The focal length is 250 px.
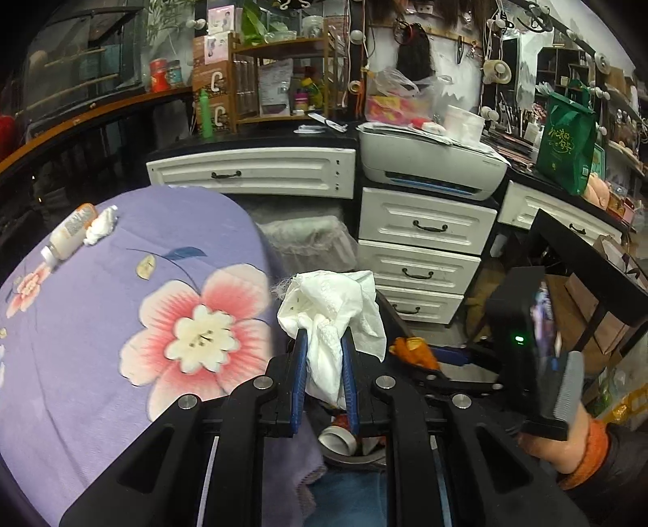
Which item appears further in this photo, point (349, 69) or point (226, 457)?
point (349, 69)

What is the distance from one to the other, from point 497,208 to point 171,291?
0.825m

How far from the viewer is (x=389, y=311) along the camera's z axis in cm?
41.1

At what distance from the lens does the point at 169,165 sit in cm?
69.9

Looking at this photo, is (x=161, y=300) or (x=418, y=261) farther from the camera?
(x=418, y=261)

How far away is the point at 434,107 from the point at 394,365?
2.548ft

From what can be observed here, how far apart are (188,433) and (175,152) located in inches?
36.42

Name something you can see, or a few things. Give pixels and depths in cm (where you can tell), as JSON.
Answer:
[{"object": "printer", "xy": [429, 162], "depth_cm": 54.3}, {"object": "crumpled white tissue", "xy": [331, 308], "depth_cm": 11.7}, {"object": "dark trash bin", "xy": [348, 454]}, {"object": "peel", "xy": [412, 351], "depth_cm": 23.8}, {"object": "purple flowered tablecloth", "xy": [101, 365]}, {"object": "white bottle", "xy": [69, 235]}]

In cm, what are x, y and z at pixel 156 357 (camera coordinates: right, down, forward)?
(-13.3, 6.7, 15.6)

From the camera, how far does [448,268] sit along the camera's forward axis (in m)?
0.772

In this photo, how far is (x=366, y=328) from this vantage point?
0.135 meters

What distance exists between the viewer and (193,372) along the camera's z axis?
0.151 m

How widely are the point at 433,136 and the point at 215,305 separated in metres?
0.582

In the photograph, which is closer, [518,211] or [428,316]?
[518,211]

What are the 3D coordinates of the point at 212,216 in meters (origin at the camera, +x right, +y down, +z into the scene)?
(-0.162, -0.081, 0.325)

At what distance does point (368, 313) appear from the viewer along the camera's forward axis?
0.459 feet

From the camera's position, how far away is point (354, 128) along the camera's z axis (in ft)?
2.197

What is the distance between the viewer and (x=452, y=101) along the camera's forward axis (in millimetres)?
746
